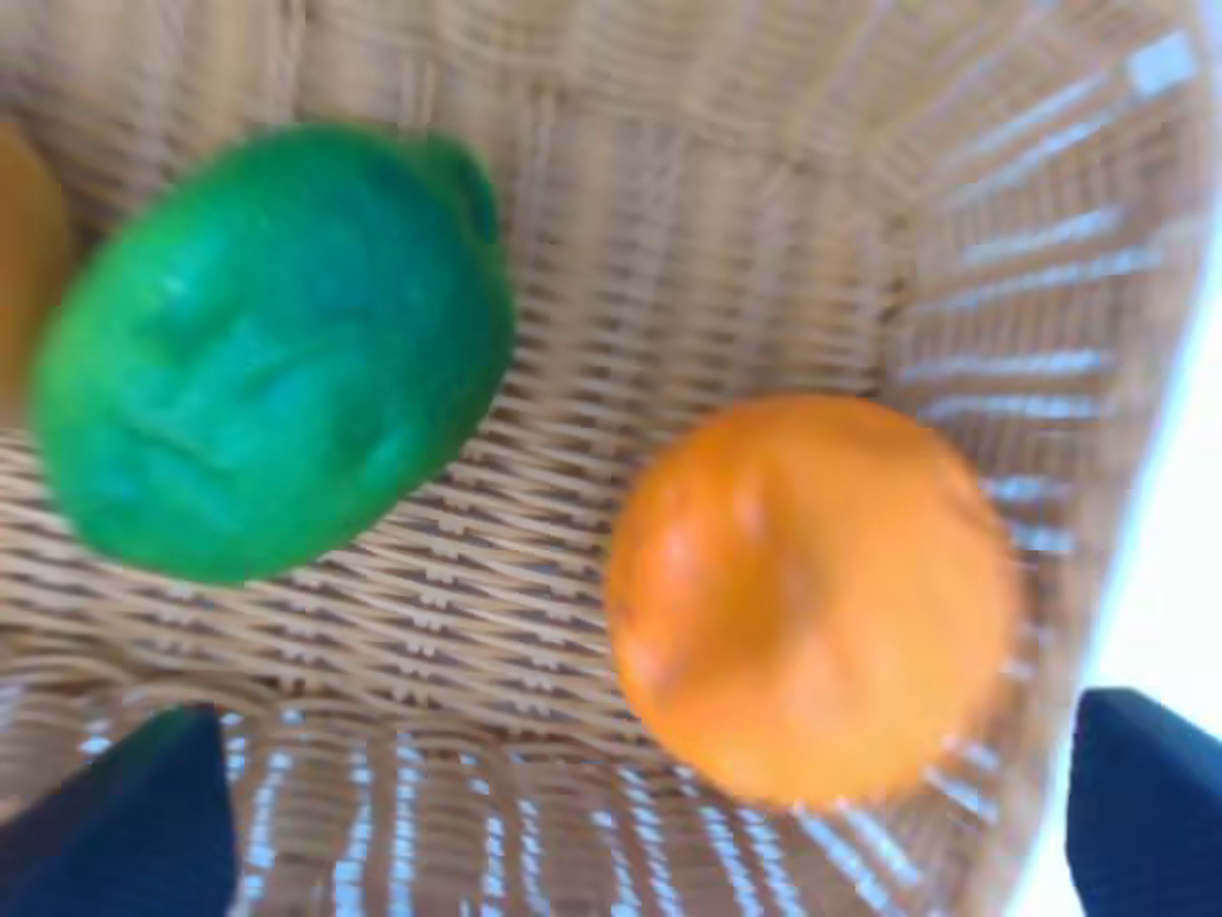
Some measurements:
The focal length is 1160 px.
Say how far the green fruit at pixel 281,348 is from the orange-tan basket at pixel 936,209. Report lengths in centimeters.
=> 14.6 cm
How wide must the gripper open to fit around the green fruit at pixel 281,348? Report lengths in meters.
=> 0.059 m
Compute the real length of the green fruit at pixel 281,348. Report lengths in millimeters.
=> 99 mm
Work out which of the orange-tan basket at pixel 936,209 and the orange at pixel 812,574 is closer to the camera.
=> The orange
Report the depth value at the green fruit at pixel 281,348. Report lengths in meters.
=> 0.173 m
